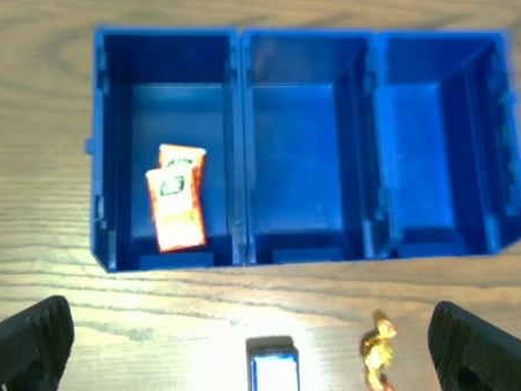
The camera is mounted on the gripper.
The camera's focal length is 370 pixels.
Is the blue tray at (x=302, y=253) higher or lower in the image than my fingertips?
higher
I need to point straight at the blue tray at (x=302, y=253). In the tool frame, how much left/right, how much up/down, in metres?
right 0.035, then down 0.102
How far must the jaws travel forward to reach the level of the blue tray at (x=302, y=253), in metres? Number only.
0.167
